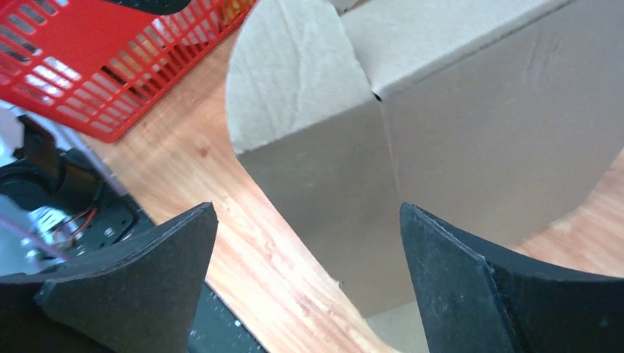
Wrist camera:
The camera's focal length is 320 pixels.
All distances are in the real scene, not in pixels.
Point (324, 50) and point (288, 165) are 1.9 in apart.
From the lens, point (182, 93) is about 20.2 in away.
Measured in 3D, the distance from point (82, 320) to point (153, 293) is 1.1 in.
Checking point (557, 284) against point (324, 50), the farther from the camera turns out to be point (324, 50).
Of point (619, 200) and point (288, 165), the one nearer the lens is point (288, 165).
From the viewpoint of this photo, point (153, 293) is 3.6 in away.
